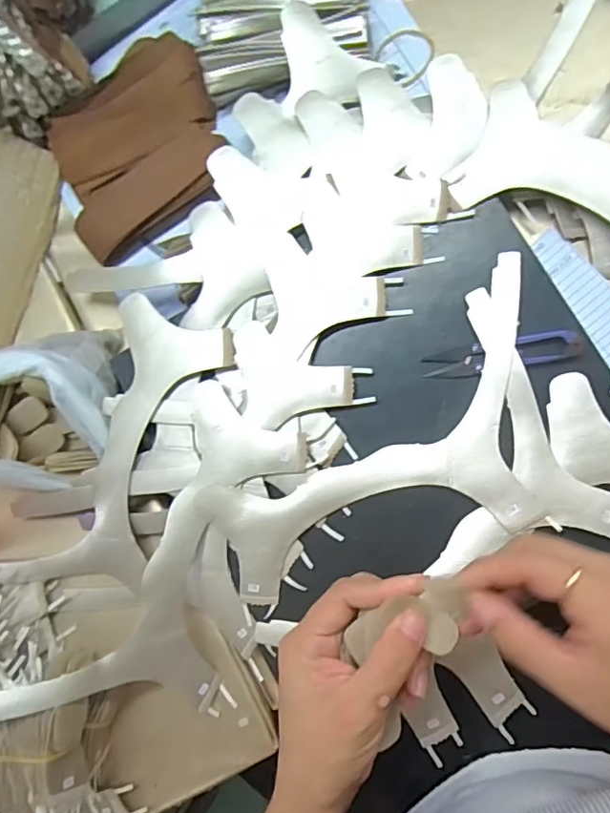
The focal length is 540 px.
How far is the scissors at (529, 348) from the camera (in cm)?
35.9
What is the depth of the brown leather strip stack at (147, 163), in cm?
42.3
